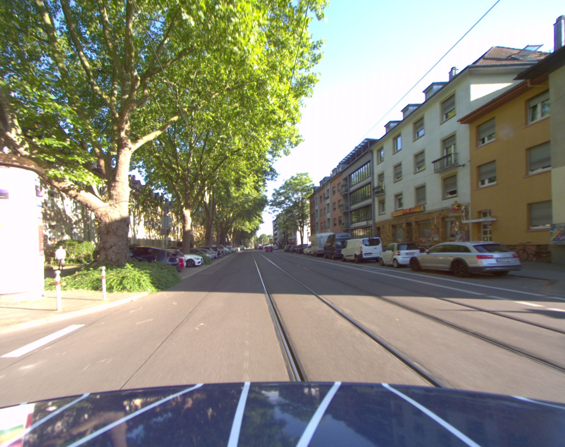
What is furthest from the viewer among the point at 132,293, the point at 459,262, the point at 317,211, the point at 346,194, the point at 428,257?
the point at 317,211

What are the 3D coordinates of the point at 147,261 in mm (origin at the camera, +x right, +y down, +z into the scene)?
(-6945, 1929, 12726)

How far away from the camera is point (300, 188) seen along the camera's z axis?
62879 millimetres

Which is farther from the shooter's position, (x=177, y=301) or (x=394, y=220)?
(x=394, y=220)

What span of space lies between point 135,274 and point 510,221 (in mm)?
21155

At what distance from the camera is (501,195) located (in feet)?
62.1

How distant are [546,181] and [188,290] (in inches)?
756

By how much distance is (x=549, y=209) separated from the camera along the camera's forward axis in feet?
53.9

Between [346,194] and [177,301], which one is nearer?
[177,301]

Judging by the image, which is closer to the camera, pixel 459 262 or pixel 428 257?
pixel 459 262

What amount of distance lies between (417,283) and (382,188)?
2403 cm

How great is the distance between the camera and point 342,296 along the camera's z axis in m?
8.37

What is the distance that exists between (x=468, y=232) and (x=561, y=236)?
21.8 ft

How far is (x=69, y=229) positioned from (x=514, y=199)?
34405 mm

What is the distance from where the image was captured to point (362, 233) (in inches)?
1554

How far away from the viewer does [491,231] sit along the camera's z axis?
64.9 ft

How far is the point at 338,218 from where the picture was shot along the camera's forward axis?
49.2 metres

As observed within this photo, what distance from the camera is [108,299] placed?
7640 mm

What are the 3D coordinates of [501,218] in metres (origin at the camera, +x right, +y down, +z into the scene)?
(13.44, -0.19, 18.86)

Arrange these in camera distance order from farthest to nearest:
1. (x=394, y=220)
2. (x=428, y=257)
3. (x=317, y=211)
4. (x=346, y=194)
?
(x=317, y=211) → (x=346, y=194) → (x=394, y=220) → (x=428, y=257)

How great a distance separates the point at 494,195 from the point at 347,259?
11.3 meters

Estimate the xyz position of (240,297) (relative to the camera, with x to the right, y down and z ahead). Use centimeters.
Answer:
(-140, 238, 827)

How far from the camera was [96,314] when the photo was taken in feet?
19.6
